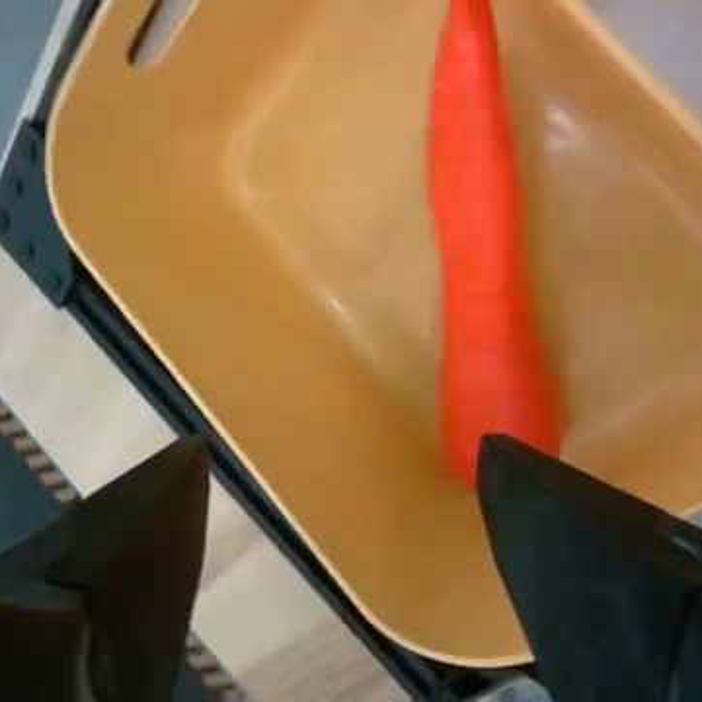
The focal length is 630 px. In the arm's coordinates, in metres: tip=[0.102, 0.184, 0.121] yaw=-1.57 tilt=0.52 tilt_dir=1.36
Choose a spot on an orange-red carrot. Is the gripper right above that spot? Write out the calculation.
Orange-red carrot: pixel (484, 254)
Spot straight below the gripper: (484, 347)
Offset right in the image ≈ -0.001 m
Offset up in the image ≈ 0.029 m
Image right, in the arm's axes = (cos(yaw), sin(yaw)) = (cos(-1.57), sin(-1.57)) = (0.001, -1.000)
Image up, in the arm's axes = (-sin(yaw), cos(yaw)) = (1.000, 0.001)
Move = offset right × image right + offset up × image up = -0.001 × (0.001, -1.000) + 0.029 × (1.000, 0.001) = (0.029, 0.001) m
New position = tip + move = (0.102, 0.184) + (0.029, 0.001) = (0.131, 0.185) m
Distance to move = √(0.029² + 0.001²) = 0.029 m
Lined up (within 0.02 m)? 0.029 ≥ 0.02, so no
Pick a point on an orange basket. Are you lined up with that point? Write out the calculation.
Orange basket: pixel (299, 215)
Spot straight below the gripper: (484, 347)
Offset right in the image ≈ -0.078 m
Offset up in the image ≈ 0.040 m
Image right, in the arm's axes = (cos(yaw), sin(yaw)) = (cos(-1.57), sin(-1.57)) = (0.001, -1.000)
Image up, in the arm's axes = (-sin(yaw), cos(yaw)) = (1.000, 0.001)
Move = offset right × image right + offset up × image up = -0.078 × (0.001, -1.000) + 0.040 × (1.000, 0.001) = (0.040, 0.078) m
New position = tip + move = (0.102, 0.184) + (0.040, 0.078) = (0.142, 0.262) m
Distance to move = √(0.040² + 0.078²) = 0.088 m
Lined up (within 0.02 m)? 0.088 ≥ 0.02, so no
